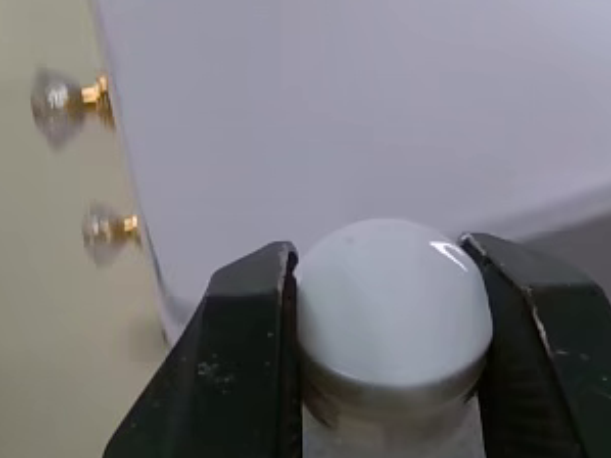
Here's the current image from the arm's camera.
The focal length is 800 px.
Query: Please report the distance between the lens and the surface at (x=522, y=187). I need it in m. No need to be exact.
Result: 0.13 metres
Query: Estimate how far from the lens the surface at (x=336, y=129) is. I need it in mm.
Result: 137 millimetres
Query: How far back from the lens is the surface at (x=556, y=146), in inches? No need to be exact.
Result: 5 inches
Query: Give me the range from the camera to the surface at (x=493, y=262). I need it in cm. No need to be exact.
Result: 9 centimetres
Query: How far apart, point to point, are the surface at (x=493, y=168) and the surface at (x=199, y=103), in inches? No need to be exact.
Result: 2 inches
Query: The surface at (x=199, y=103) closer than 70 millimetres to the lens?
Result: no
